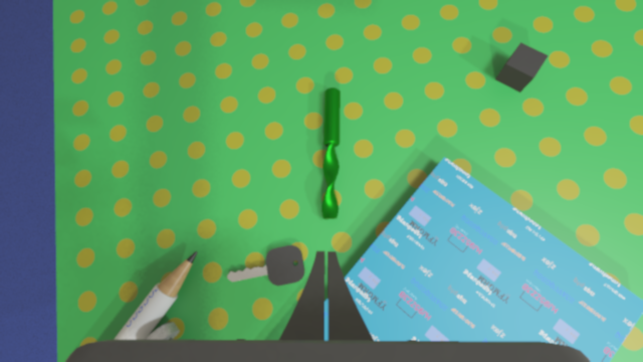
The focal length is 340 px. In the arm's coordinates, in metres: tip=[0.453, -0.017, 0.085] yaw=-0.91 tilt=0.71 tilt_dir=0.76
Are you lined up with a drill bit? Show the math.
Drill bit: pixel (331, 156)
Spot straight below the gripper: (341, 259)
Gap right in the picture ~ -0.005 m
Gap up in the picture ~ 0.075 m
Picture right, in the arm's axes = (cos(yaw), sin(yaw)) = (cos(-0.91), sin(-0.91)) = (0.614, -0.790)
Picture up, in the arm's axes = (-sin(yaw), cos(yaw)) = (0.790, 0.614)
Move = gap right * picture right + gap up * picture up = -0.005 * (0.614, -0.790) + 0.075 * (0.790, 0.614) = (0.056, 0.050) m
New position = tip + move = (0.453, -0.017) + (0.056, 0.050) = (0.509, 0.033) m
Distance to move = sqrt(0.056**2 + 0.050**2) = 0.075 m
Lined up (within 0.02 m)? 0.075 >= 0.02, so no
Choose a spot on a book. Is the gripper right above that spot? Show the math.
Book: pixel (483, 277)
Spot straight below the gripper: (341, 259)
Gap right in the picture ~ 0.093 m
Gap up in the picture ~ -0.012 m
Picture right, in the arm's axes = (cos(yaw), sin(yaw)) = (cos(-0.91), sin(-0.91)) = (0.614, -0.790)
Picture up, in the arm's axes = (-sin(yaw), cos(yaw)) = (0.790, 0.614)
Move = gap right * picture right + gap up * picture up = 0.093 * (0.614, -0.790) + (-0.012) * (0.790, 0.614) = (0.048, -0.081) m
New position = tip + move = (0.453, -0.017) + (0.048, -0.081) = (0.501, -0.098) m
Distance to move = sqrt(0.048**2 + (-0.081)**2) = 0.094 m
Lined up (within 0.02 m)? 0.094 >= 0.02, so no
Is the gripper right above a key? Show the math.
Key: pixel (276, 266)
Spot straight below the gripper: (341, 259)
Gap right in the picture ~ -0.046 m
Gap up in the picture ~ -0.005 m
Picture right, in the arm's axes = (cos(yaw), sin(yaw)) = (cos(-0.91), sin(-0.91)) = (0.614, -0.790)
Picture up, in the arm's axes = (-sin(yaw), cos(yaw)) = (0.790, 0.614)
Move = gap right * picture right + gap up * picture up = -0.046 * (0.614, -0.790) + (-0.005) * (0.790, 0.614) = (-0.032, 0.033) m
New position = tip + move = (0.453, -0.017) + (-0.032, 0.033) = (0.421, 0.016) m
Distance to move = sqrt((-0.032)**2 + 0.033**2) = 0.046 m
Lined up (within 0.02 m)? 0.046 >= 0.02, so no
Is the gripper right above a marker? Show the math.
Marker: pixel (156, 304)
Spot straight below the gripper: (341, 259)
Gap right in the picture ~ -0.126 m
Gap up in the picture ~ -0.030 m
Picture right, in the arm's axes = (cos(yaw), sin(yaw)) = (cos(-0.91), sin(-0.91)) = (0.614, -0.790)
Picture up, in the arm's axes = (-sin(yaw), cos(yaw)) = (0.790, 0.614)
Move = gap right * picture right + gap up * picture up = -0.126 * (0.614, -0.790) + (-0.030) * (0.790, 0.614) = (-0.101, 0.081) m
New position = tip + move = (0.453, -0.017) + (-0.101, 0.081) = (0.352, 0.064) m
Distance to move = sqrt((-0.101)**2 + 0.081**2) = 0.129 m
Lined up (within 0.02 m)? 0.129 >= 0.02, so no
